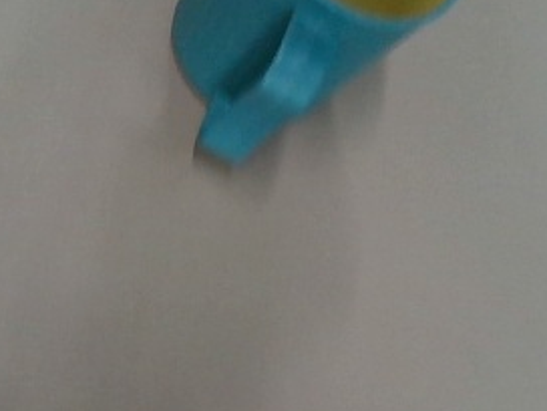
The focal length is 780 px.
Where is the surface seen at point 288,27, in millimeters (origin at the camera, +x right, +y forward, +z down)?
(4, 254, -56)

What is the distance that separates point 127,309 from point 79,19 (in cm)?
11.9

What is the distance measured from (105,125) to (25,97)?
0.107ft

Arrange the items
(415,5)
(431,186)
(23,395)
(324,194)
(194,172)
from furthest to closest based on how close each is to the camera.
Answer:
(431,186) > (324,194) > (194,172) > (415,5) > (23,395)

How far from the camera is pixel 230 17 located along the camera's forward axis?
27.5cm

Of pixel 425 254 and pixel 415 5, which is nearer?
pixel 415 5

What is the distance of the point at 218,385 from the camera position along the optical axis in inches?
11.50

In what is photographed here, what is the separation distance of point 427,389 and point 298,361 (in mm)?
62

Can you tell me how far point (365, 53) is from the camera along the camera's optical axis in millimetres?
274

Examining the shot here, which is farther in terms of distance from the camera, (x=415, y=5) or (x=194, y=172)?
(x=194, y=172)

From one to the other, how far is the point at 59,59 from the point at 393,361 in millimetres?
184

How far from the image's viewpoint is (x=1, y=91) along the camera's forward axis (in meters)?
0.287

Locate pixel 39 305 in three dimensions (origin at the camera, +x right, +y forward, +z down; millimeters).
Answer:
(-84, 269, 35)

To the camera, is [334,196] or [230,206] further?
[334,196]

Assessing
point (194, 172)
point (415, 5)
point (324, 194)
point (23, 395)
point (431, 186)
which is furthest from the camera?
point (431, 186)

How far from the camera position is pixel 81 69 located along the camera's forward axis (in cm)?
30.5

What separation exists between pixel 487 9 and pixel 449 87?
0.189 feet

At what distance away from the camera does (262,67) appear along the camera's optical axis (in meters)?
0.282

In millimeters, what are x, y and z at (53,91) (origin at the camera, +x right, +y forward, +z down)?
(-85, 296, -44)

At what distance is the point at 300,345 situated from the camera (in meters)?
0.313

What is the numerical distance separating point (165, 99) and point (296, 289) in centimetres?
9.4

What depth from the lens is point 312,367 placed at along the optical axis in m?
0.313

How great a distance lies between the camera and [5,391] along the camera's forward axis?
255 millimetres
